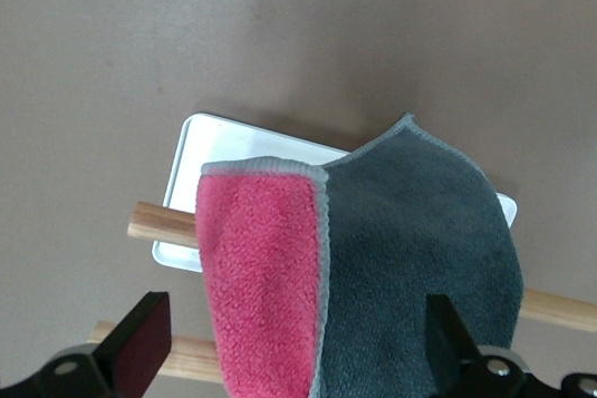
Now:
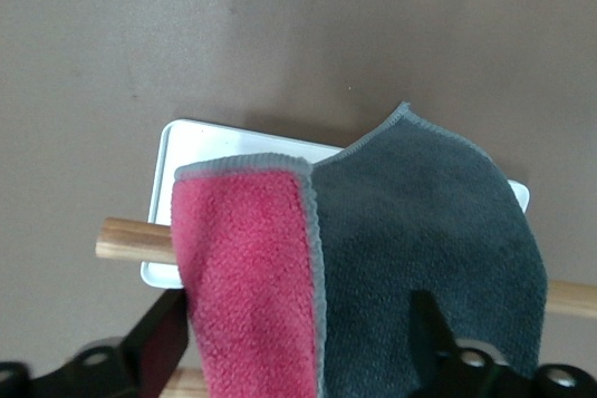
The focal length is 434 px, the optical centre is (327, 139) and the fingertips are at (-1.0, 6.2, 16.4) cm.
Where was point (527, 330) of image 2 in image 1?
[500, 331]
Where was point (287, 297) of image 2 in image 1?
[295, 285]
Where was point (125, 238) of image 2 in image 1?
[154, 221]
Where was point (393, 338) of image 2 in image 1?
[382, 328]
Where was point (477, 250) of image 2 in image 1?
[462, 257]
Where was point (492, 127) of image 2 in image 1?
[488, 143]
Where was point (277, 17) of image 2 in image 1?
[298, 25]
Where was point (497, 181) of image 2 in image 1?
[487, 195]
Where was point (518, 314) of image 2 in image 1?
[494, 317]
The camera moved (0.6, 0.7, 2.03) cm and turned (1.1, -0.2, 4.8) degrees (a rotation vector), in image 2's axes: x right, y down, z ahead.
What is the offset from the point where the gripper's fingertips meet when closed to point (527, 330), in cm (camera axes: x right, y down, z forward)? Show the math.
In image 1: (500, 331)
Lens distortion: small
Corrected for the turn = (500, 331) rotated by (-1.1, 0.2, -4.8) degrees = (519, 326)
Disparity in x = 519 − 527 = -8 px, too small to triangulate
Depth ≈ 17.5 cm
Right of the camera ≈ 8.2 cm
Down from the camera ≈ 7.8 cm
From the fingertips = (right, down, depth) − fingertips = (8.2, 7.8, 17.5) − (-1.0, 6.2, 16.4) = (9.2, 1.6, 1.1) cm
Would the fingertips close on that exact spot? no
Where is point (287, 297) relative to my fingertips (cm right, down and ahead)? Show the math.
In image 1: (295, 285)
Lens distortion: small
Corrected for the turn = (295, 285) rotated by (-1.1, 0.2, -4.8) degrees = (309, 296)
Disparity in x = 309 − 287 = 22 px
Pixels from centre = 309 − 327 = -18 px
Depth = (focal length × move right − pixels from centre × move ahead) / disparity = (434 × 0.6 − (-18) × 2.03) / 22 = (260.4 − (-36.54)) / 22 = 296.94 / 22 = 13.5 cm
Right of the camera = (x − centre x) × depth / focal length = (287 − 327) × 13.5 / 434 = -1.2 cm
Down from the camera = (y − centre y) × depth / focal length = (297 − 139) × 13.5 / 434 = 4.9 cm
From the fingertips = (right, down, depth) − fingertips = (-1.2, 4.9, 13.5) − (-1.0, 6.2, 16.4) = (-0.2, -1.3, -2.9) cm
Would the fingertips close on that exact spot? maybe
